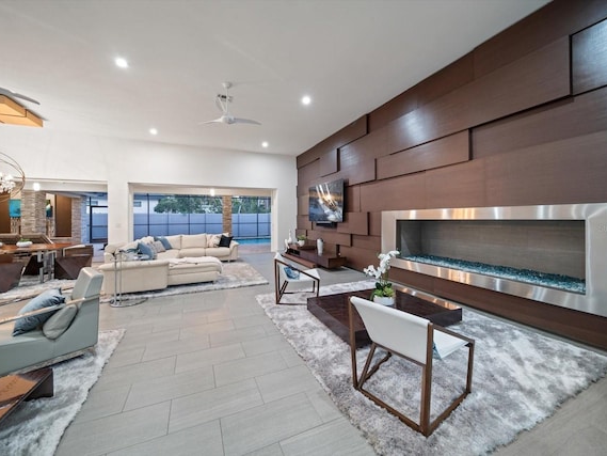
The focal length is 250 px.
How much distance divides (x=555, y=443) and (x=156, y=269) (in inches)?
187

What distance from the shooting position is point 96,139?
265 inches

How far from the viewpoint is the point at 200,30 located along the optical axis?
3.04m

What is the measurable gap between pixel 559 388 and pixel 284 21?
432 cm

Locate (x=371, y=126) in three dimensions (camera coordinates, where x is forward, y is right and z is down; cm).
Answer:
(535, 145, -217)

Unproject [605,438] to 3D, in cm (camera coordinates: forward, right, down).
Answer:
(148, 174, 122)

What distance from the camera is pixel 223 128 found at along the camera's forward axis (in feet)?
20.4

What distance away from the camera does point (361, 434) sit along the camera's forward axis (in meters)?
1.48

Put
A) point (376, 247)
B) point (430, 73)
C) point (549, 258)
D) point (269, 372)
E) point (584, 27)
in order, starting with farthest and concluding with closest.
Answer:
point (376, 247), point (430, 73), point (549, 258), point (584, 27), point (269, 372)

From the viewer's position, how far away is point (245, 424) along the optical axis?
5.11ft

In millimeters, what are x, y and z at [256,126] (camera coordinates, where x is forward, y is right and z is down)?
(6171, -1183, -2528)

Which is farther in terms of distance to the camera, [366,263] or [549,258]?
[366,263]

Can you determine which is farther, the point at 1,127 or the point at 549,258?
the point at 1,127

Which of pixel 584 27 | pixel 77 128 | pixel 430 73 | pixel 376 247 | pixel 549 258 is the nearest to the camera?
pixel 584 27

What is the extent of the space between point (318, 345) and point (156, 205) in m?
13.3

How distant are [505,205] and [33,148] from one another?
32.8ft

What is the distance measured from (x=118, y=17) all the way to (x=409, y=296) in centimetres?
478

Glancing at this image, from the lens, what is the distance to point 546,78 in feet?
9.07

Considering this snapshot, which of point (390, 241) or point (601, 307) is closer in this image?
point (601, 307)

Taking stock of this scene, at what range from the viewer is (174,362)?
2.22m

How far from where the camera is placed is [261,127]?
627 cm

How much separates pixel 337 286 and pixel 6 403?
12.9 feet

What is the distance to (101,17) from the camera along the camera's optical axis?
2795 millimetres
